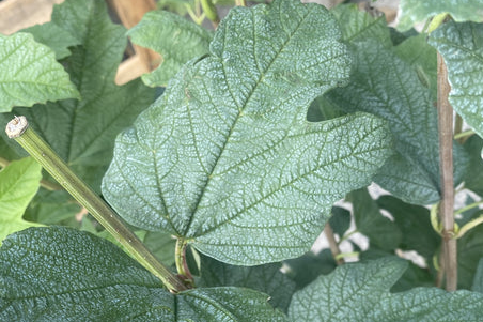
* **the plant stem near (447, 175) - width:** 0.5 cm
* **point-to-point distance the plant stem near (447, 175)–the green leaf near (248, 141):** 8.4 cm
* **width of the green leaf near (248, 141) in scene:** 7.0 cm
